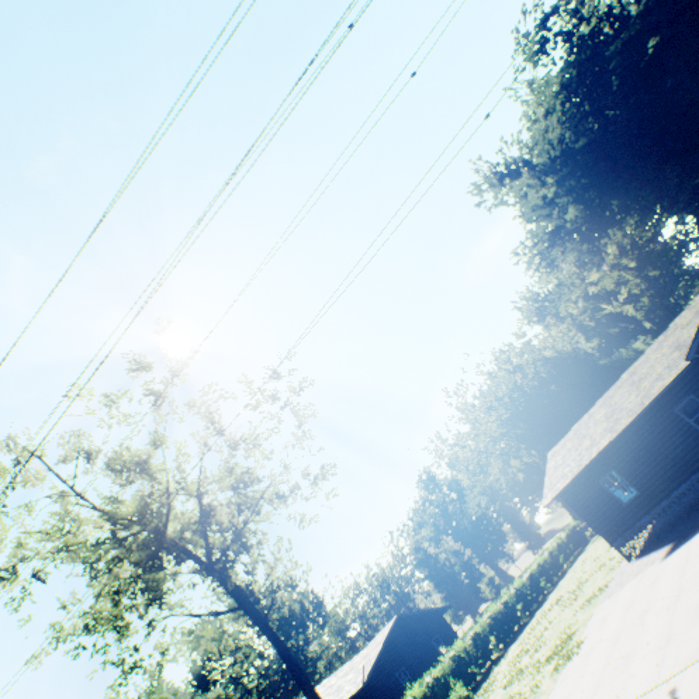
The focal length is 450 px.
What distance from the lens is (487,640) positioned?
29473mm

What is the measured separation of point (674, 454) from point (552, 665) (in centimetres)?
1080

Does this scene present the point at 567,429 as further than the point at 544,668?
Yes

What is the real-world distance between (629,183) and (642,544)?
32.3 metres

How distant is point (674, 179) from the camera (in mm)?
40615

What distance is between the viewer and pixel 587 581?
25.4 m

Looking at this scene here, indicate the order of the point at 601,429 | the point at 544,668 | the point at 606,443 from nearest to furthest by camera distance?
the point at 544,668
the point at 606,443
the point at 601,429

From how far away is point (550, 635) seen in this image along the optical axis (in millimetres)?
21091

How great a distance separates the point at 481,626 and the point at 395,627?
8441mm

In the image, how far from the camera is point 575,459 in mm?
22568

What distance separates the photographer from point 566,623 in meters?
20.4

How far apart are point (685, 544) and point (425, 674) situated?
750 inches

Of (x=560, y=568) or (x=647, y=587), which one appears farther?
(x=560, y=568)

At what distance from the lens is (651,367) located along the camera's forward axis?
71.2 feet

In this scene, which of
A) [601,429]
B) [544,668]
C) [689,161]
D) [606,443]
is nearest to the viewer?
[544,668]

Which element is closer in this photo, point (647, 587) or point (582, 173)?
point (647, 587)

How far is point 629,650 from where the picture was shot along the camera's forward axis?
37.4 feet

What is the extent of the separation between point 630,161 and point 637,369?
2521 centimetres

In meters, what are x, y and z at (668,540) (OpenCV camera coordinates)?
(13.84, 8.32, 17.96)

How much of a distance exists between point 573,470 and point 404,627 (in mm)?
23505

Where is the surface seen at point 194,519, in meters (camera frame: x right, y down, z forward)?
(-7.34, 8.24, 21.78)

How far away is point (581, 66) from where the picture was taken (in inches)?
1464

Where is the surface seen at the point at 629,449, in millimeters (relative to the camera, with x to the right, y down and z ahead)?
(13674, 4916, 20648)
